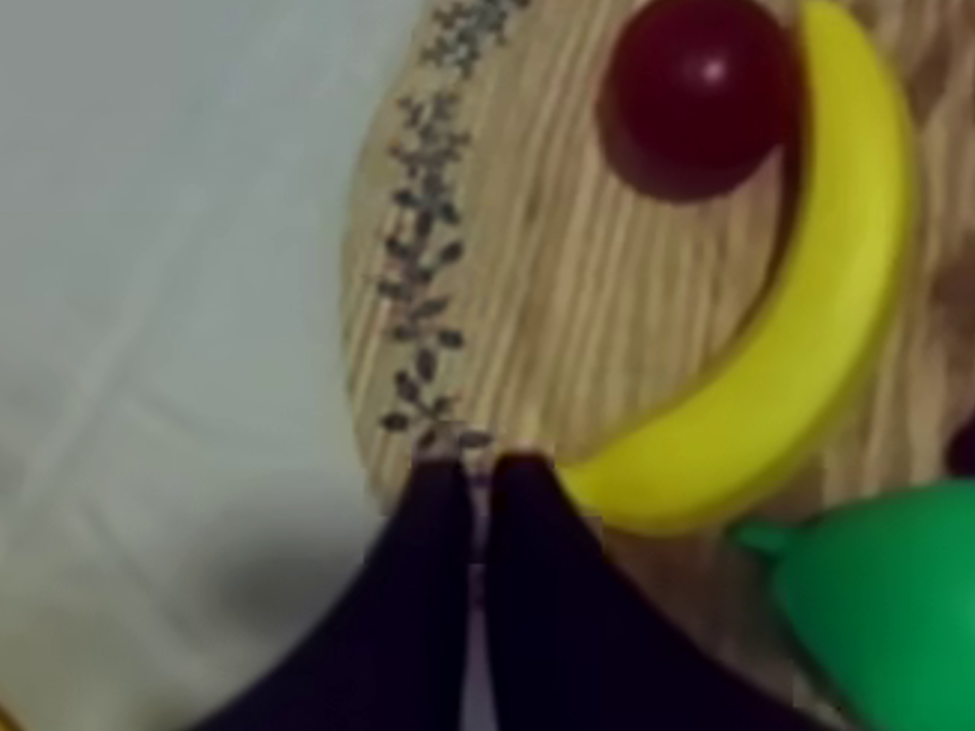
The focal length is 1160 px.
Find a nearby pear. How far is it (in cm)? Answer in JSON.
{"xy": [931, 619], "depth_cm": 23.9}
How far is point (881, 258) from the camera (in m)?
0.27
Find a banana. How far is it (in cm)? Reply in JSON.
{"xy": [818, 273], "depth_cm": 27.9}
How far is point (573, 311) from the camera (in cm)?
32.3
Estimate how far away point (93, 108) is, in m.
0.38
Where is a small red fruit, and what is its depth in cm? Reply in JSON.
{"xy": [696, 82], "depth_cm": 28.2}
